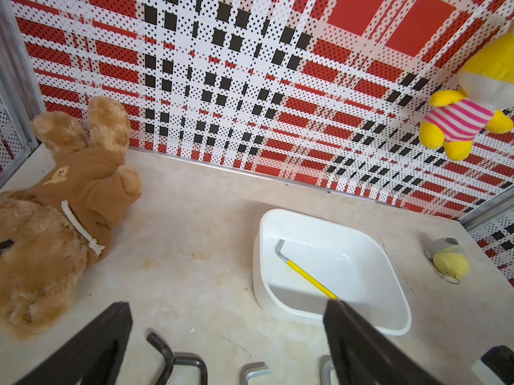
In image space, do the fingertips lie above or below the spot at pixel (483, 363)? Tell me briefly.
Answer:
The fingertips appear above the spot at pixel (483, 363) in the picture.
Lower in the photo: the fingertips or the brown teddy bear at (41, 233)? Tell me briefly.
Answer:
In the photo, the fingertips appear lower than the brown teddy bear at (41, 233).
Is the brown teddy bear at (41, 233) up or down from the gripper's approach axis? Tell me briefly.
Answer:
You'd move down.
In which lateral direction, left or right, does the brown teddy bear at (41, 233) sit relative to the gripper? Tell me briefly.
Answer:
I'm going with left.
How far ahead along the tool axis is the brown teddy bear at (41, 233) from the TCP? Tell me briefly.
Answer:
122 millimeters.
